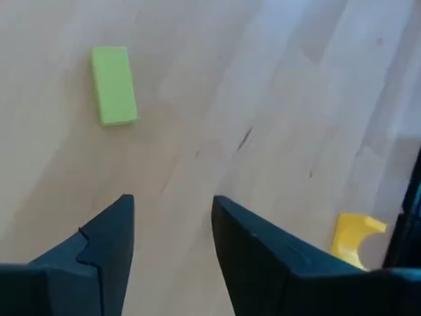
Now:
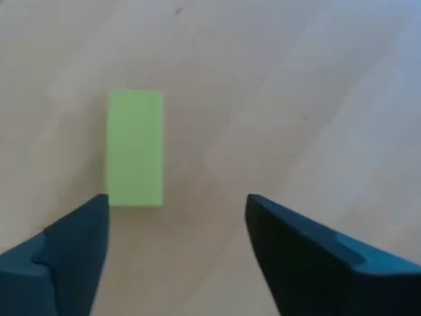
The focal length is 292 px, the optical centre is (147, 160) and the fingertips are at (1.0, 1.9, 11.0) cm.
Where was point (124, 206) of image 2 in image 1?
[113, 122]
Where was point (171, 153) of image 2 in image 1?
[136, 91]
